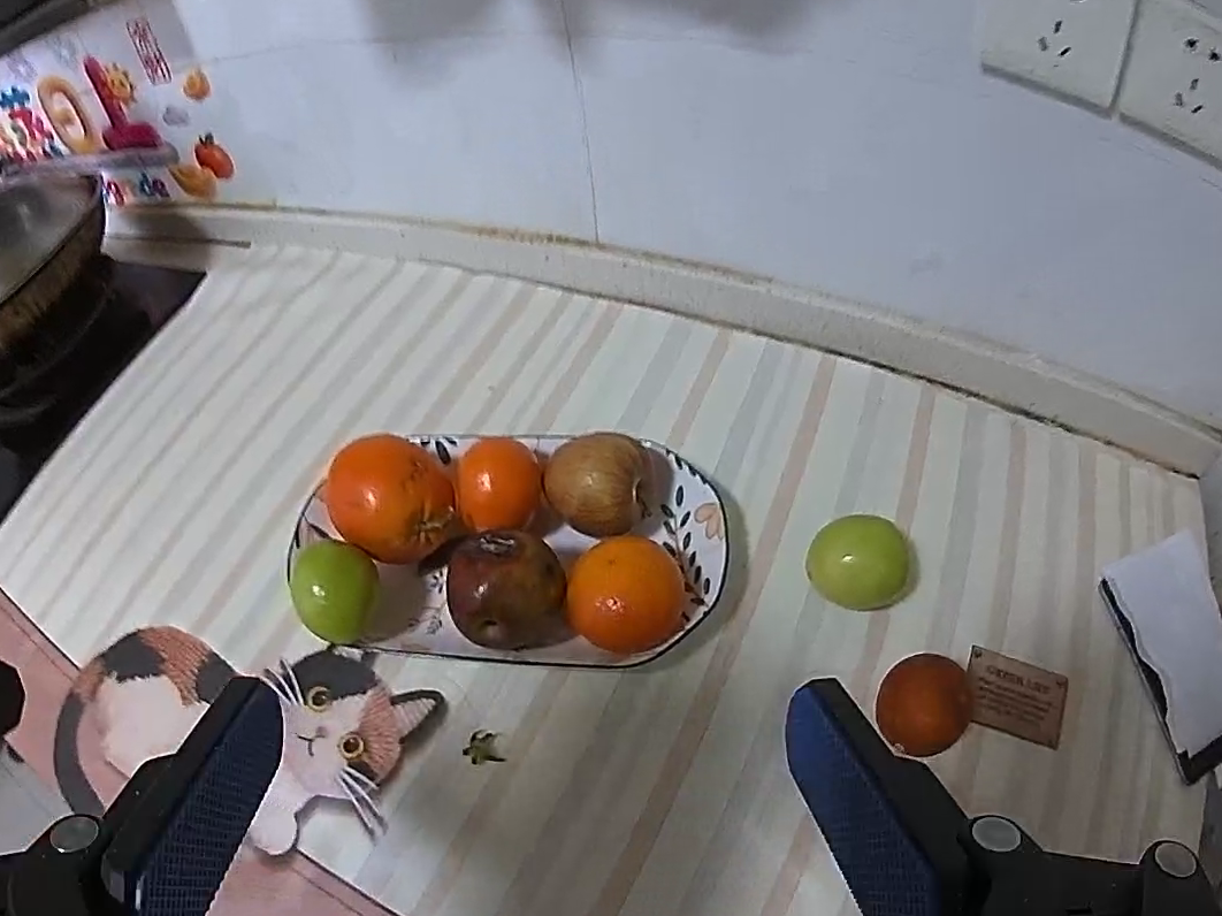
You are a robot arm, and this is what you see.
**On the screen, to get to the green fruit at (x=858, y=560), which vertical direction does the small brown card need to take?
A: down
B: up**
B: up

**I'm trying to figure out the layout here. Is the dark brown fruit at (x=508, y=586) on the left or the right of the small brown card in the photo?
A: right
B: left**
B: left

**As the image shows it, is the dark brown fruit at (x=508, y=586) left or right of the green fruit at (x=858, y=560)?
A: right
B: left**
B: left

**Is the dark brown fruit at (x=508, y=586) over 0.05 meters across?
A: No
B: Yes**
B: Yes

